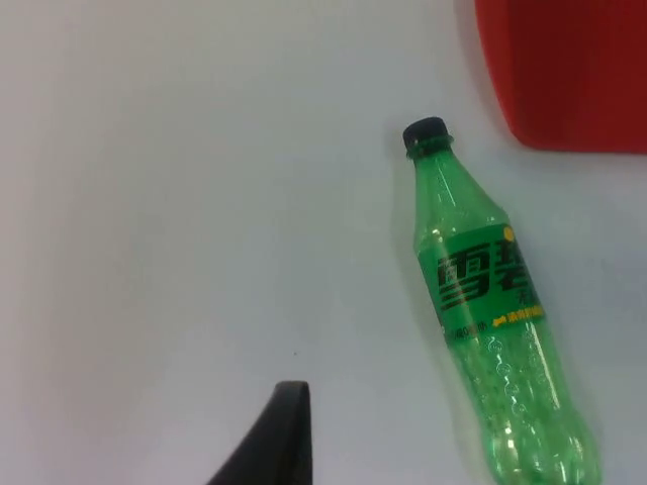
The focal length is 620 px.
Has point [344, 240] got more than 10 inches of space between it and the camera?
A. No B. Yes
B. Yes
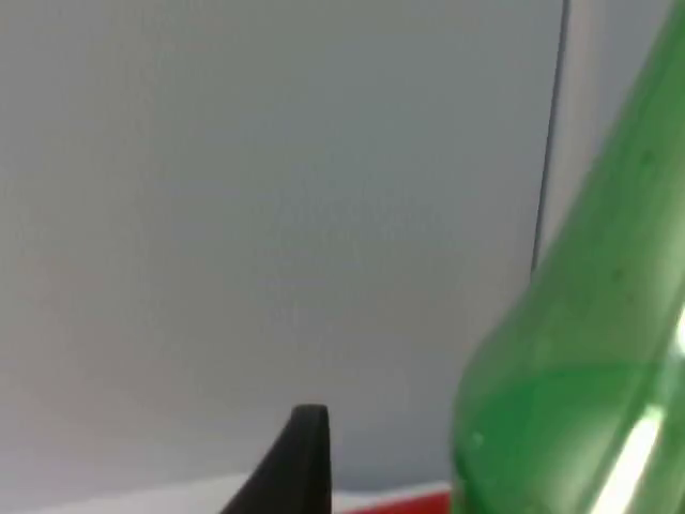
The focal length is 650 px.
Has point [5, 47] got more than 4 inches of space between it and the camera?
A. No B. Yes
B. Yes
